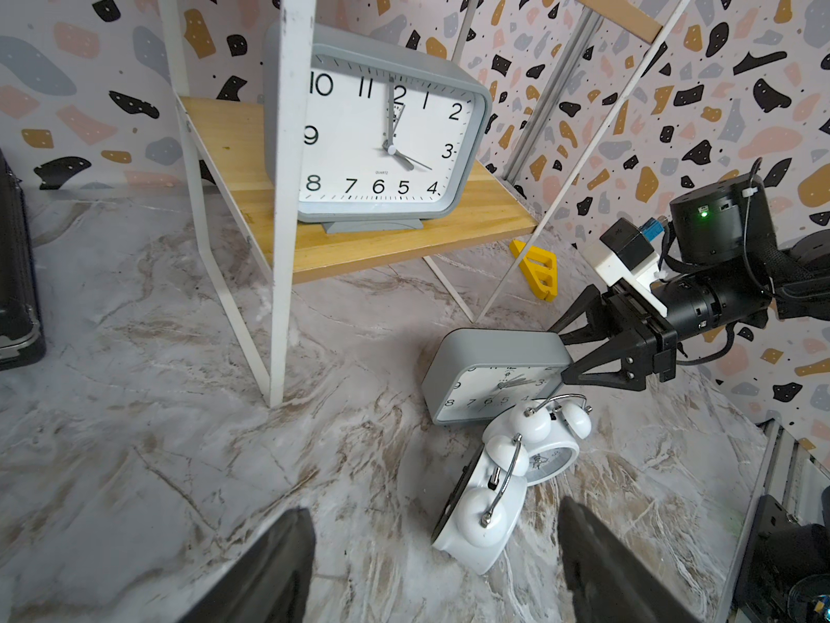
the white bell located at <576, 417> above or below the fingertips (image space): above
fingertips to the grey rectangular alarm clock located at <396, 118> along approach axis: 194 mm
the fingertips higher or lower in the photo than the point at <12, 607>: higher
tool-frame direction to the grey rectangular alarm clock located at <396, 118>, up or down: up
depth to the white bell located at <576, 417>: 319 mm
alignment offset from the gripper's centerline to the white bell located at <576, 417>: right: 127 mm; down: 127 mm
